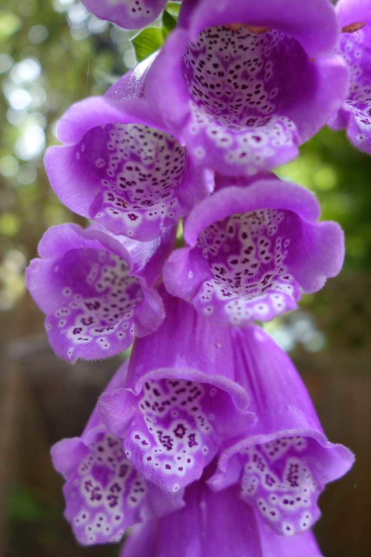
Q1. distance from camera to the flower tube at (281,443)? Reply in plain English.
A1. From the viewpoint of this photo, the flower tube at (281,443) is 15 cm away.

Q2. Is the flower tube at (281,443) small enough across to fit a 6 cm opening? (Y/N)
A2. Y

